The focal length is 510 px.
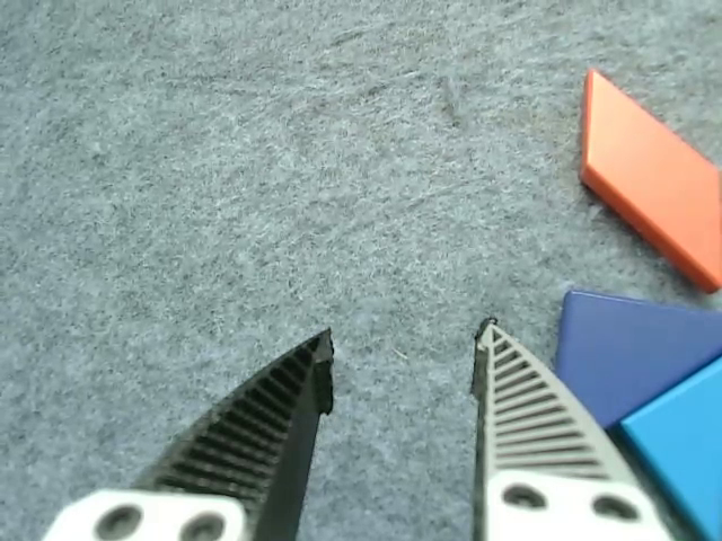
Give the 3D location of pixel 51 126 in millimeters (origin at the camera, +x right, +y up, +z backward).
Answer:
(-127, 59, -209)

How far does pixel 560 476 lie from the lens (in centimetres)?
8.3

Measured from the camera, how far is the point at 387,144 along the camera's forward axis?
0.175m

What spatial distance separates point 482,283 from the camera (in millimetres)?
155

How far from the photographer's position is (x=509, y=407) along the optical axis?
101mm

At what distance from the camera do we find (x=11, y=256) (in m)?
0.195

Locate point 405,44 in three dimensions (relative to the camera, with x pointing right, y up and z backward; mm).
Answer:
(16, 82, -186)

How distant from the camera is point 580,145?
161 mm

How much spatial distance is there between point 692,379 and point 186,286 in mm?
153

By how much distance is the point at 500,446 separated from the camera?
9.1 cm

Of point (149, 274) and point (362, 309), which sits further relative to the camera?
point (149, 274)

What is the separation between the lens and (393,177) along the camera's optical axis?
0.563ft

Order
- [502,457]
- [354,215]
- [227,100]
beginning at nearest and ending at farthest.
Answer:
[502,457]
[354,215]
[227,100]

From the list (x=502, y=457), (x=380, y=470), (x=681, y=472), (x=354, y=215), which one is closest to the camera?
(x=502, y=457)

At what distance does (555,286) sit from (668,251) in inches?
1.21

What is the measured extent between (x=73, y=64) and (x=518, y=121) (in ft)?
0.604

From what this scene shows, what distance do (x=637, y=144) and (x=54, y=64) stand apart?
0.229 meters

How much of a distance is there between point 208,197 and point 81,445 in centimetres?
9.3

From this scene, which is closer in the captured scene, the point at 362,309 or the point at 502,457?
the point at 502,457

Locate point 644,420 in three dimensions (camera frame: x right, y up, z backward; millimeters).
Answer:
(71, -38, -129)

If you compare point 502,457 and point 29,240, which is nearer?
point 502,457

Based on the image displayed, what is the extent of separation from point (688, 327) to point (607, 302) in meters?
0.020

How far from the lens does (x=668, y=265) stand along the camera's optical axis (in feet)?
0.479
